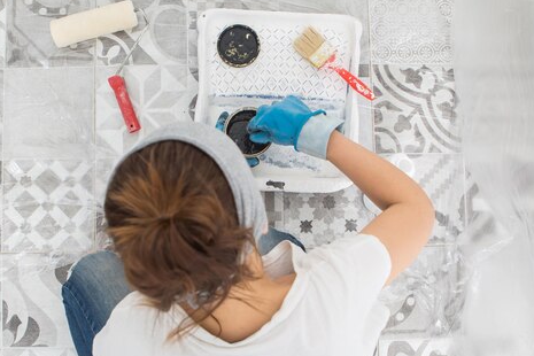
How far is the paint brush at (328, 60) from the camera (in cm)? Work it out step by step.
Opposite edges: (302, 31), (372, 101)
True span across the line of sight ≈ 18.1 cm
Span in the image = √((372 - 302)² + (101 - 31)²) = 99 px
Focal length ≈ 510 px
Distance = focal length × true span / span in the image = 510 × 18.1 / 99 = 93.2 cm
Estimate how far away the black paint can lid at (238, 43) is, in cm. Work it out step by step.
Opposite edges: (216, 46), (260, 46)
True span across the line of sight ≈ 8.1 cm
Span in the image = 260 - 216 = 44 px
Distance = focal length × true span / span in the image = 510 × 8.1 / 44 = 93.9 cm
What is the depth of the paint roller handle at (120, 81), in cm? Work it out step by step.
Opposite edges: (139, 10), (129, 133)
True span across the line of sight ≈ 24.1 cm
Span in the image = √((139 - 129)² + (133 - 10)²) = 123 px
Distance = focal length × true span / span in the image = 510 × 24.1 / 123 = 99.9 cm
